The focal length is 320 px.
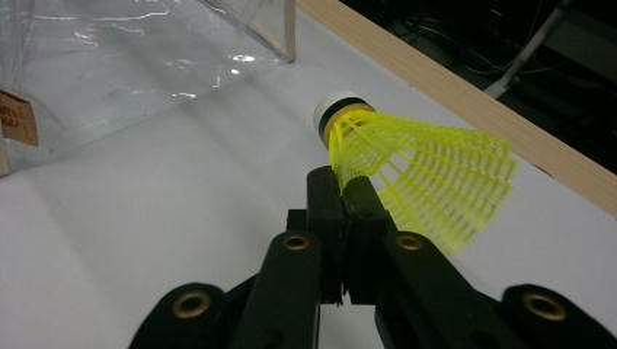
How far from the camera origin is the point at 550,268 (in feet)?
0.700

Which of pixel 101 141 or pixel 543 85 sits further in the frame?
pixel 543 85

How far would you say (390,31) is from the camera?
1.559 metres

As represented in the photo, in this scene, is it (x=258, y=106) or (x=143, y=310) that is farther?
(x=258, y=106)

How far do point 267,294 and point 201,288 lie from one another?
0.014 m

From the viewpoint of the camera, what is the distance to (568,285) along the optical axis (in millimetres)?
208

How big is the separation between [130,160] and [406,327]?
21.5cm

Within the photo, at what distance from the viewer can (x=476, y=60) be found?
1.508 meters

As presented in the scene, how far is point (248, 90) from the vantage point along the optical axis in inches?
10.92

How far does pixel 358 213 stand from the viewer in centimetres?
7.8

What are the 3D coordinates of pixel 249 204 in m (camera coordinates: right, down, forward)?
(-0.039, 0.020, 0.212)

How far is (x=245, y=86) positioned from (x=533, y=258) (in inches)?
10.20

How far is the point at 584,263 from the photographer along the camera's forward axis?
0.219 meters

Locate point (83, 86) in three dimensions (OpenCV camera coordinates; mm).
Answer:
(-181, -71, 254)

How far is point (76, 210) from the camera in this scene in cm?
19.3

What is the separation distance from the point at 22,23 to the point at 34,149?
15.2cm

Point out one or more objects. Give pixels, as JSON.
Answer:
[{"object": "shuttlecock", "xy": [406, 175]}]

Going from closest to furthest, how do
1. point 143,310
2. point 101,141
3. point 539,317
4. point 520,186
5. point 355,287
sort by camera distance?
1. point 539,317
2. point 355,287
3. point 143,310
4. point 101,141
5. point 520,186
